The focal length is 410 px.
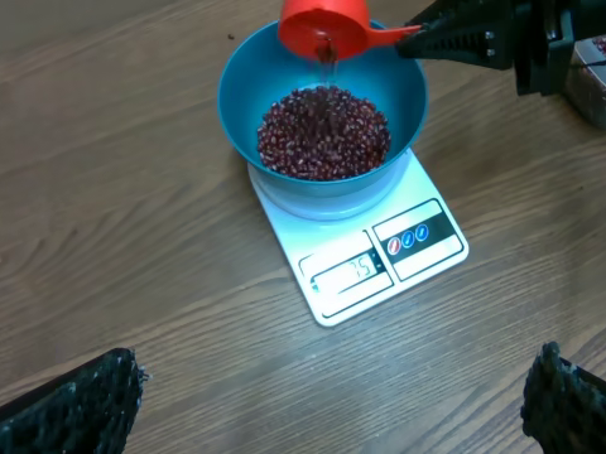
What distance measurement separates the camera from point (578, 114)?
0.417m

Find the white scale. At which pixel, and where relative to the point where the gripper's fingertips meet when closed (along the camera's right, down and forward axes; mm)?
[369, 246], offset (51, -17, 265)

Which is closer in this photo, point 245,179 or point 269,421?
point 269,421

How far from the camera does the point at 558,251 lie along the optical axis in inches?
14.33

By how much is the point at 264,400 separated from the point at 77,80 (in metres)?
0.406

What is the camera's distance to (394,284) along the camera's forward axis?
0.351 meters

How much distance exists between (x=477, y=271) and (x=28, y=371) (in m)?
0.400

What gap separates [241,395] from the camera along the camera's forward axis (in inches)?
13.51

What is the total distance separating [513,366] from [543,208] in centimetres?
15.6

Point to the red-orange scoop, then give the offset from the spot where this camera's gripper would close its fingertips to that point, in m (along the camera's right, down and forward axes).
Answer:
(325, 25), offset (0.007, -0.168, 0.177)

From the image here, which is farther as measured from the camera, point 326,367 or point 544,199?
point 544,199

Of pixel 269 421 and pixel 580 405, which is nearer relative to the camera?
pixel 580 405

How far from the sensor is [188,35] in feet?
1.630

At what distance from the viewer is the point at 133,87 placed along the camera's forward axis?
0.473 m

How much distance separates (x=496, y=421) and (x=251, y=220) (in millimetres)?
277

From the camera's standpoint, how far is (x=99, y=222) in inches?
16.24

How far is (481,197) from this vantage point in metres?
0.390

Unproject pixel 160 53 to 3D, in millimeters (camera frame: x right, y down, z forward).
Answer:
(-163, -201, 490)

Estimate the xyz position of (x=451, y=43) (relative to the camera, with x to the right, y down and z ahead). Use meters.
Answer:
(0.101, -0.125, 0.269)

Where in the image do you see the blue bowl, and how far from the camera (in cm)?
[321, 114], 38.3 cm
